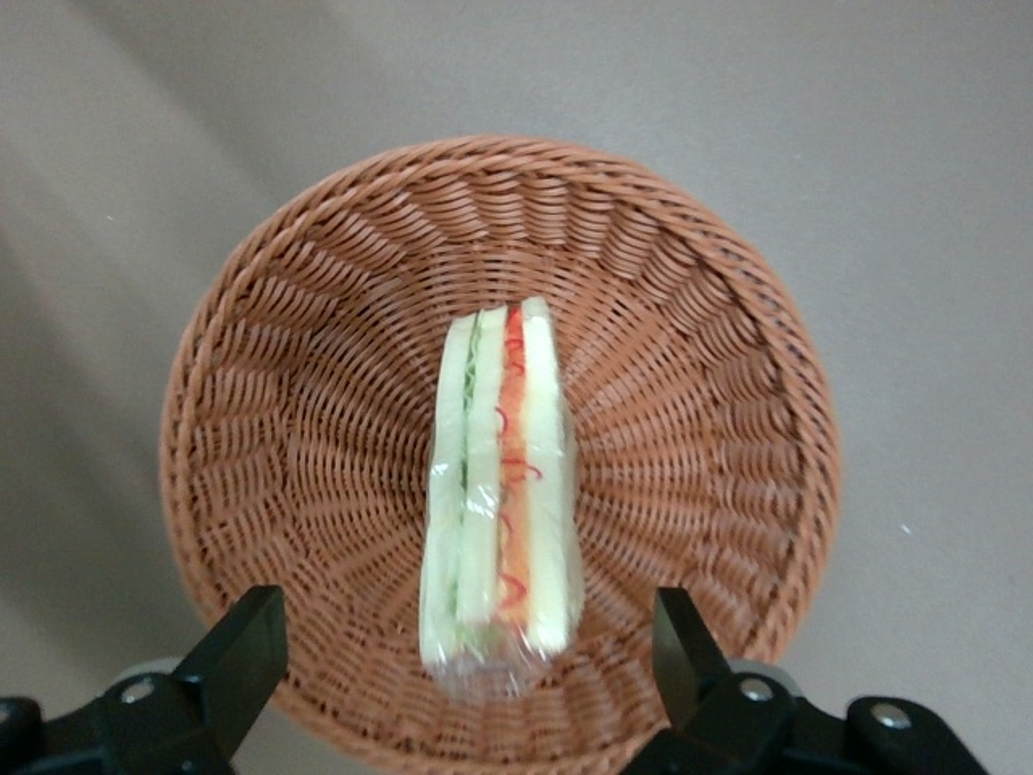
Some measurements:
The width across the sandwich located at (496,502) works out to 5.5 cm.
